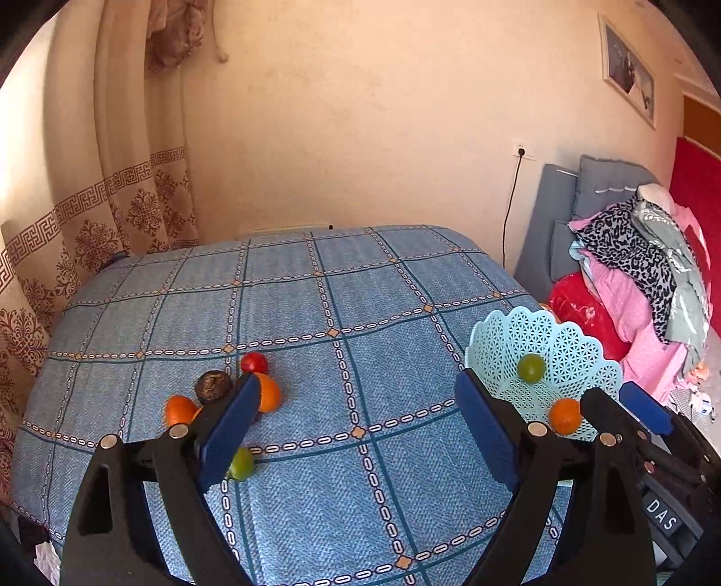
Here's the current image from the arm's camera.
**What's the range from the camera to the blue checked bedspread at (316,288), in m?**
Depth: 0.389 m.

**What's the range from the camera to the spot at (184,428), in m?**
Depth: 0.067 m.

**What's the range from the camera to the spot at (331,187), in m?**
Depth: 1.064 m.

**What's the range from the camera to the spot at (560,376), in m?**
Depth: 0.257 m.

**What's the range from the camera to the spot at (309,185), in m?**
Depth: 1.041 m.

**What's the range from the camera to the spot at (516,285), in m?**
Depth: 0.412 m.

